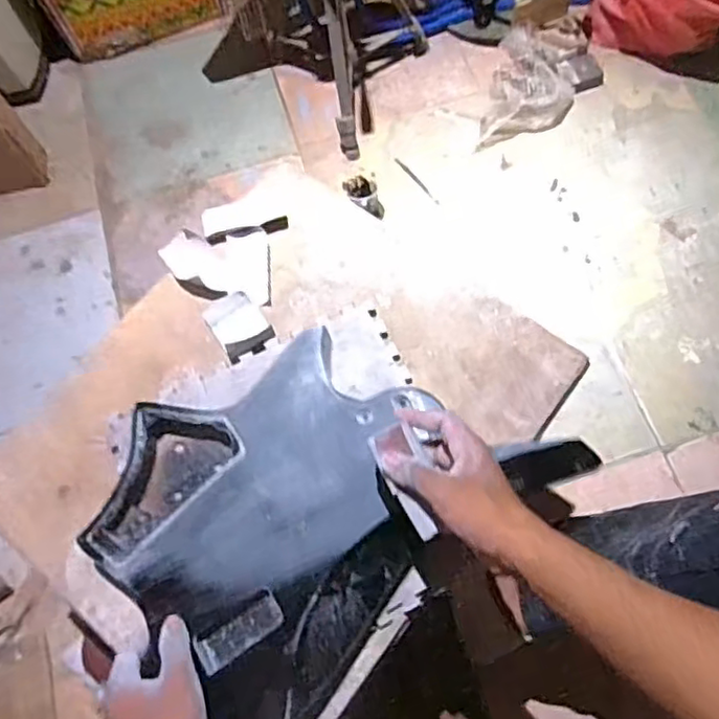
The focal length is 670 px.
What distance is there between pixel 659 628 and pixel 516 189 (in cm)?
98.2

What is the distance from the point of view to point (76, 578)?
674 millimetres

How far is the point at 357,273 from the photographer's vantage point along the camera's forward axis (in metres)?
0.760

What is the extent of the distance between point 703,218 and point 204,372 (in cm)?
94.4

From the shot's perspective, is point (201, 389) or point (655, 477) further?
point (655, 477)

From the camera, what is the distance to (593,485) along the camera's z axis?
1.026 meters

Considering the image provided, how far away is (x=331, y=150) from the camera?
134.5cm

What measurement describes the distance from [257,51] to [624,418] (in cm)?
102.3

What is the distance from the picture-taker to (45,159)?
1.355 metres

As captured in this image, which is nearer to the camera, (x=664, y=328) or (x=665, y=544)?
(x=665, y=544)

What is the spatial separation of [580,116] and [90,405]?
1.038 m

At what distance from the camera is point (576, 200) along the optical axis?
1.214 m

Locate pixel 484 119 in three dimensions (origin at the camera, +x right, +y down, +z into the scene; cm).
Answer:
(24.2, -46.4, 125.2)

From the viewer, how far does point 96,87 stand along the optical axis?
1389 millimetres

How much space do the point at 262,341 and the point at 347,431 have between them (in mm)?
158

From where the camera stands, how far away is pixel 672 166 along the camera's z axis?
3.975ft

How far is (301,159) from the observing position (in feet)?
4.385

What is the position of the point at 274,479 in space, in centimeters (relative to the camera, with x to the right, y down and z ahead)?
(-7.6, 11.0, 62.9)

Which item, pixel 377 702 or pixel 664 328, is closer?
pixel 377 702

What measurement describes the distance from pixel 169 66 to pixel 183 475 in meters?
1.051

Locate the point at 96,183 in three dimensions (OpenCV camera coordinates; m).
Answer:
(-0.506, -0.344, 1.328)

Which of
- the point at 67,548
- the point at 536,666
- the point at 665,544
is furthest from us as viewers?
the point at 536,666

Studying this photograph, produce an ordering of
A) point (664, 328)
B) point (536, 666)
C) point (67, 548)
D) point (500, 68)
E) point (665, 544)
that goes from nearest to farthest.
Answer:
1. point (665, 544)
2. point (67, 548)
3. point (536, 666)
4. point (664, 328)
5. point (500, 68)
